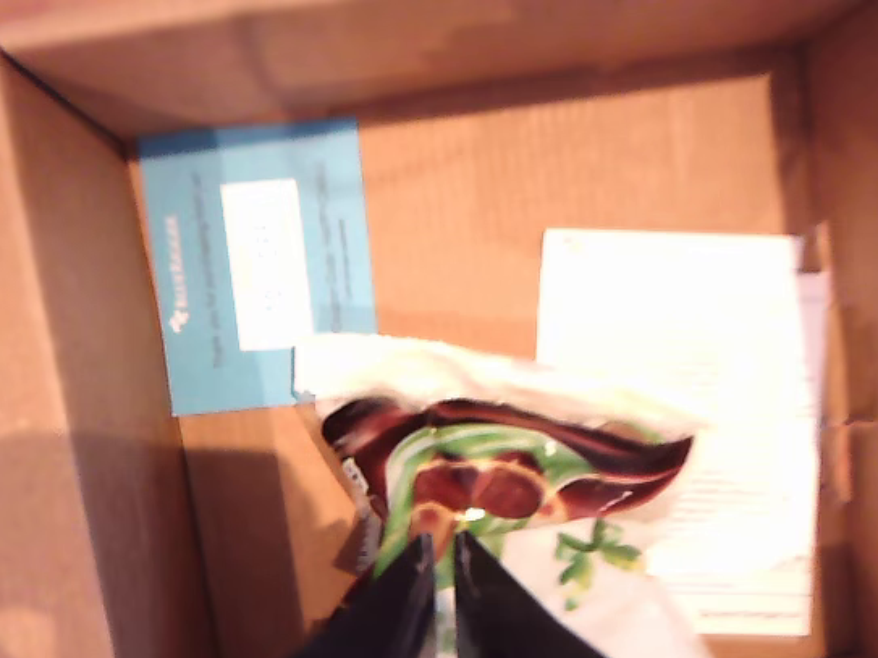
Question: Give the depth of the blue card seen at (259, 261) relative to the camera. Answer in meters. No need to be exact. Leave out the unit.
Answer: 0.22

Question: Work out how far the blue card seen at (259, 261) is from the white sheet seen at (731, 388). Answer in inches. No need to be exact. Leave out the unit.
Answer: 6

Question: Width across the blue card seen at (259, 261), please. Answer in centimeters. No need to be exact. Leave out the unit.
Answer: 6

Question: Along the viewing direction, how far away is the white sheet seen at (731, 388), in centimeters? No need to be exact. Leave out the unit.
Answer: 23

